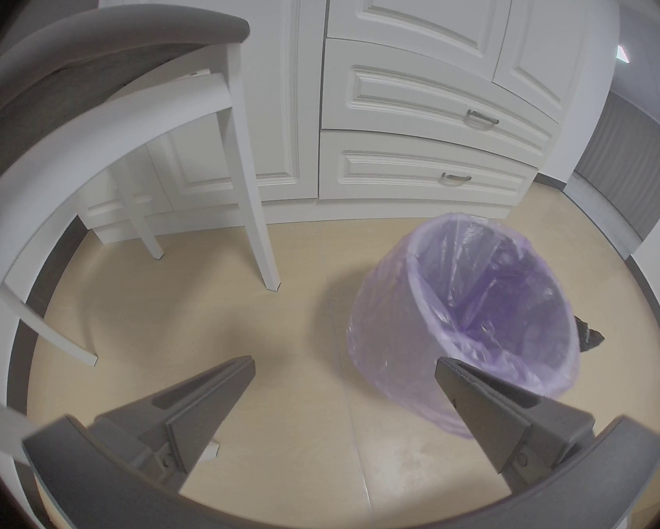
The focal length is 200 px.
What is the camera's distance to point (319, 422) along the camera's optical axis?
278 mm

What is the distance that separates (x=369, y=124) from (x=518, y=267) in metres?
0.39

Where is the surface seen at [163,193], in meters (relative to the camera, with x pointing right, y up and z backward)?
(-0.436, 0.179, -0.423)

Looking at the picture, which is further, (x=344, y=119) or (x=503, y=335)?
(x=344, y=119)

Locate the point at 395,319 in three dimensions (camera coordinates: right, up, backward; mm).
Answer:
(59, -50, -174)

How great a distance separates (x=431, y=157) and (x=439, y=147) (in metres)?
0.03

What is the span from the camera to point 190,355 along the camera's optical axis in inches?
13.04

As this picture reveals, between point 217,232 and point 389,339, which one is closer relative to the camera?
point 389,339

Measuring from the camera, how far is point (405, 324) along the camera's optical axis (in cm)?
16.3

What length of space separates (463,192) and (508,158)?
189mm

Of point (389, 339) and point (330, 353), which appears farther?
point (330, 353)

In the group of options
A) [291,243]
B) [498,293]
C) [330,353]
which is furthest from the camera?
[291,243]

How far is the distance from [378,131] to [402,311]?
1.333ft

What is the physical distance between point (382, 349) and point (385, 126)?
1.447 feet

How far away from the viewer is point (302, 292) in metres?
0.43

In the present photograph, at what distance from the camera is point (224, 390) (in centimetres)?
7.0

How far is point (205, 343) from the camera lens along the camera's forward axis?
351mm

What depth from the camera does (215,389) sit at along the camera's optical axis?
64 mm

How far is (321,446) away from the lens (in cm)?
25.3

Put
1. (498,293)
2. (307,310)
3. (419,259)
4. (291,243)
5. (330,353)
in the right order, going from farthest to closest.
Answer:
(291,243), (307,310), (330,353), (498,293), (419,259)

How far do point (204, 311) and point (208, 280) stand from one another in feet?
0.27

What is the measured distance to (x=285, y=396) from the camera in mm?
303

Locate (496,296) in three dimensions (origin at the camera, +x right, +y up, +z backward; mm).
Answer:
(245, -49, -241)
